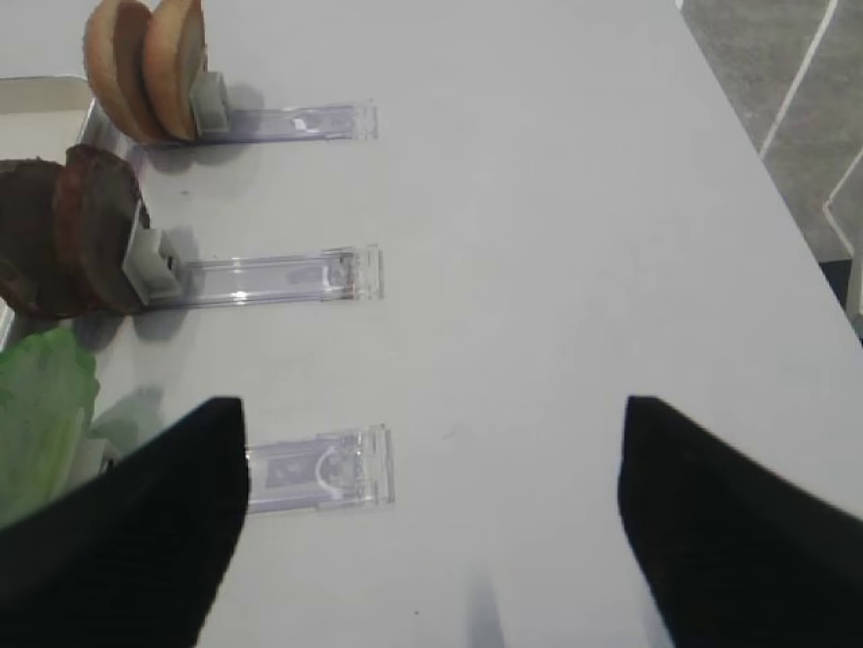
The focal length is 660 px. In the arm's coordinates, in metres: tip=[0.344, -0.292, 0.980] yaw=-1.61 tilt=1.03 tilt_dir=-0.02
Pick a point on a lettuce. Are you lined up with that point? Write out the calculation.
Lettuce: at (41, 405)
Going straight down, the gripper lands: below the image
Gap right in the image ≈ -0.164 m
Gap up in the image ≈ 0.079 m
Image right, in the arm's axes = (cos(yaw), sin(yaw)) = (cos(-1.61), sin(-1.61)) = (-0.039, -0.999)
Image up, in the arm's axes = (-sin(yaw), cos(yaw)) = (0.999, -0.039)
Move = gap right × image right + gap up × image up = -0.164 × (-0.039, -0.999) + 0.079 × (0.999, -0.039) = (0.085, 0.161) m
Target = tip + move = (0.344, -0.292) + (0.085, 0.161) = (0.429, -0.131) m
Distance to move = √(0.085² + 0.161²) = 0.182 m
Lined up (within 0.02 m)? 0.182 ≥ 0.02, so no
